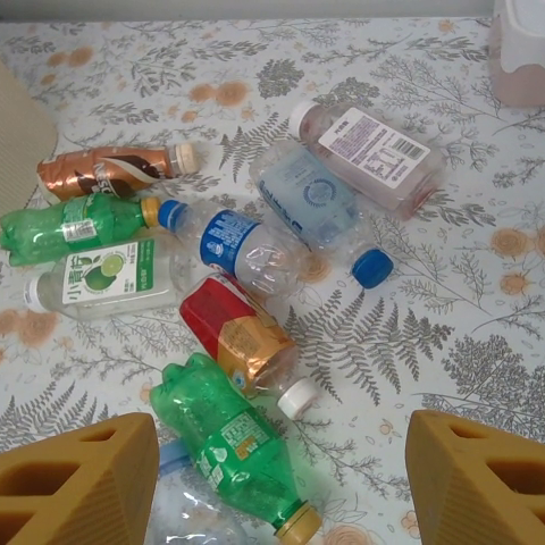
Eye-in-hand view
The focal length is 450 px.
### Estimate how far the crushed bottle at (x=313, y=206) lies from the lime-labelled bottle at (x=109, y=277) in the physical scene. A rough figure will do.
about 0.20 m

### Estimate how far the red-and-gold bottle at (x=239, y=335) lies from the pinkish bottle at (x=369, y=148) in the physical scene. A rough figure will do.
about 0.21 m

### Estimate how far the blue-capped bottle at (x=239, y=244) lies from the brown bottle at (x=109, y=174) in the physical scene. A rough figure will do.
about 0.18 m

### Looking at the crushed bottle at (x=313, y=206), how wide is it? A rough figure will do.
about 0.06 m

